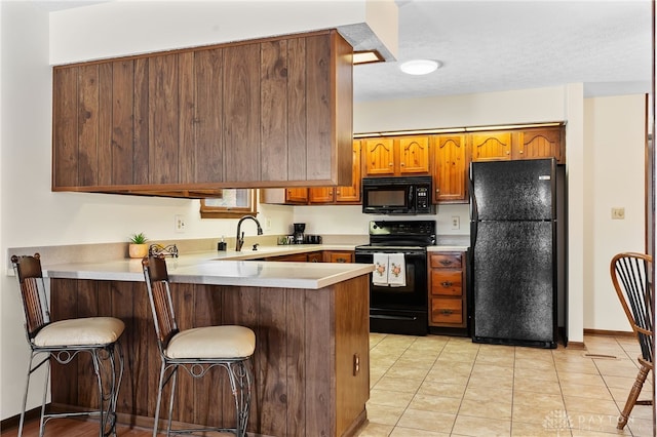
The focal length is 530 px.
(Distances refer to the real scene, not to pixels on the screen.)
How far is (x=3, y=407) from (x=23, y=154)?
141 cm

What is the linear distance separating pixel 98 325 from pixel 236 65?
1.52 meters

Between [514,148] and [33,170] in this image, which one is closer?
[33,170]

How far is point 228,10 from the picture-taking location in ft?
9.30

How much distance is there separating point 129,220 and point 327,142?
5.72 feet

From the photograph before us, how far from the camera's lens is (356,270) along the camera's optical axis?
9.31 ft

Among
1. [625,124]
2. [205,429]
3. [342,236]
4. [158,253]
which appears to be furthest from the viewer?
[342,236]

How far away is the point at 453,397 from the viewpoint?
11.2 feet

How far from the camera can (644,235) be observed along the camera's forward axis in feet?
16.7

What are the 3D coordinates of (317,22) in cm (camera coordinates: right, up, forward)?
(-5, 99, 267)

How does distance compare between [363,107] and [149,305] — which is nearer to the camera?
[149,305]

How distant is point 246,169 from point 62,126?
4.24ft

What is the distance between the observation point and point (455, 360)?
4.31 metres

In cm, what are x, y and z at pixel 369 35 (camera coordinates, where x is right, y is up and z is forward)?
(21, 95, 274)

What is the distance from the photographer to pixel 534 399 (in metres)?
3.38

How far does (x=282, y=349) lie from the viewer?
2.66 meters

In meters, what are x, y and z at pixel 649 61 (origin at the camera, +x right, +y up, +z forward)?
(2.52, 1.24, 4.16)

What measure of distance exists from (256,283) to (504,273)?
299 cm

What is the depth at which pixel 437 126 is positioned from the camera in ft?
17.5

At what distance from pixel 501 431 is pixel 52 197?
293 cm

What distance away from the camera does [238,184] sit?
2.89m

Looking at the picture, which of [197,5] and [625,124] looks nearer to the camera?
[197,5]

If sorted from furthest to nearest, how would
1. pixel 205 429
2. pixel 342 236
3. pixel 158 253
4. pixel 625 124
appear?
pixel 342 236
pixel 625 124
pixel 158 253
pixel 205 429
